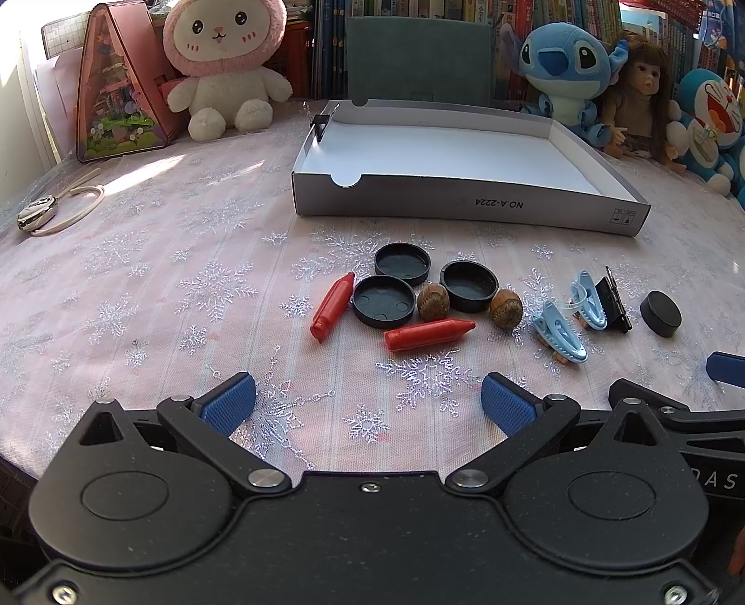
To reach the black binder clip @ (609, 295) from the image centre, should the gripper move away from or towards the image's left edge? away from
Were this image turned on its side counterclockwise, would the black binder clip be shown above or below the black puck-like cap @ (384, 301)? above
